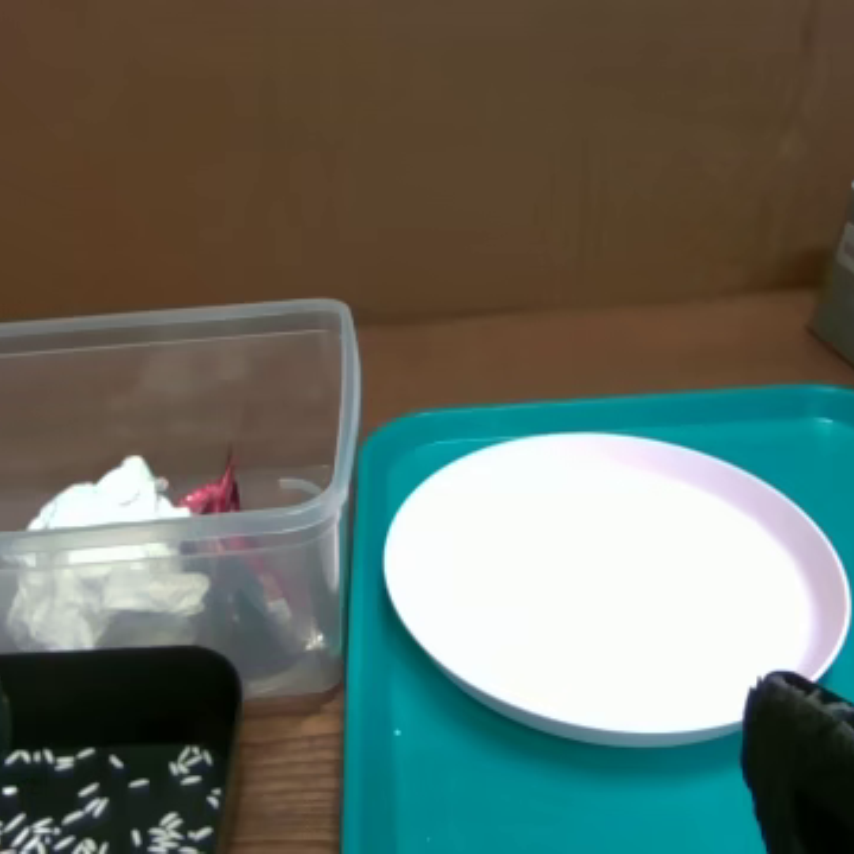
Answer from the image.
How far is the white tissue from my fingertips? Distance is 18.5 cm.
